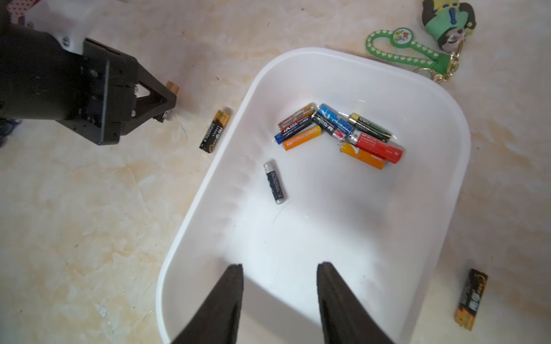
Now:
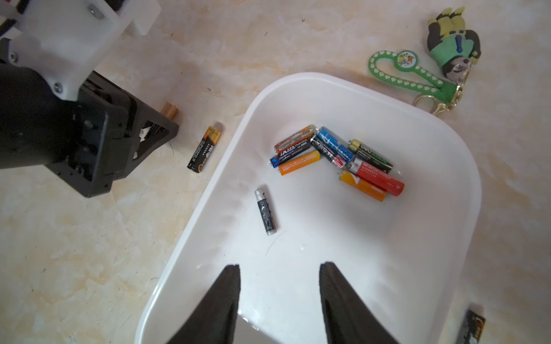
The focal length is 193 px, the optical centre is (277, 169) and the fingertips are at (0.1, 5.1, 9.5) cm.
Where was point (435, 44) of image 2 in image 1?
[429, 18]
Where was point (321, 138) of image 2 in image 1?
[322, 114]
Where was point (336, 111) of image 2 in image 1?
[335, 86]
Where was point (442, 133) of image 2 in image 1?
[437, 96]
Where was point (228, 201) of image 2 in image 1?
[236, 174]
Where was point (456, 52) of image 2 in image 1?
[450, 24]
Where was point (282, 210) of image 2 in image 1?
[288, 181]
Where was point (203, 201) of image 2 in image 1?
[210, 172]
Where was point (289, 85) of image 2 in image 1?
[288, 62]
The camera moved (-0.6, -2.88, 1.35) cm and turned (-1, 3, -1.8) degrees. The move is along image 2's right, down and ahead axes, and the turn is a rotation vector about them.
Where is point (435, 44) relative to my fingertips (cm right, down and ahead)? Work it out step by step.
Match in image 1: (429, 18)
Lens distortion: small, but non-square pixels can throw off triangulation
Depth by eye ≈ 19.6 cm
Right of the camera ≈ 16.1 cm
Down from the camera ≈ -11.9 cm
Offset = (right, down, depth) - fingertips = (16.1, -11.9, 19.6) - (0.1, 5.1, 9.5) = (16.0, -17.0, 10.1) cm
Is that point where the fingertips would close? no
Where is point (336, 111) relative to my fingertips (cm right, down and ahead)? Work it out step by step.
Match in image 1: (335, 86)
Lens distortion: small
Corrected for the turn = (335, 86) rotated by (1, -3, 1.8) degrees = (327, 85)
Parallax in y = 85 - 111 = -26 px
Pixels from centre = 85 - 169 = -84 px
Depth = (focal length · move down - pixels from centre · move ahead) / parallax = (193 · (-2.88) - (-84) · 1.35) / (-26) = (-555.84 - (-113.4)) / (-26) = -442.44 / (-26) = 17.0 cm
Right of the camera ≈ 5.2 cm
Down from the camera ≈ -4.8 cm
Offset = (right, down, depth) - fingertips = (5.2, -4.8, 17.0) - (0.1, 5.1, 9.5) = (5.1, -9.9, 7.5) cm
Is that point where the fingertips would close? no
